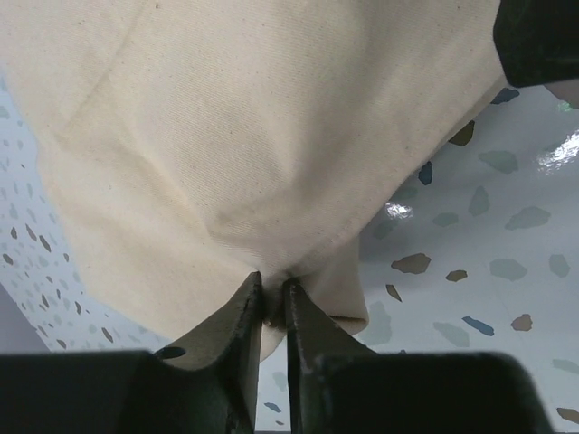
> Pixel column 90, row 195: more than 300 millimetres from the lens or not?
Nope
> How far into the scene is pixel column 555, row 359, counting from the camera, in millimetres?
Roughly 172 millimetres
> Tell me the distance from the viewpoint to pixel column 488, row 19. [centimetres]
Roughly 10.8 centimetres
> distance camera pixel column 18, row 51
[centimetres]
Roughly 16.3 centimetres
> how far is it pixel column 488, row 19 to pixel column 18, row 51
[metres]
Roughly 0.197 metres
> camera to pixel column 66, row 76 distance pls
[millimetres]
Roughly 157 millimetres
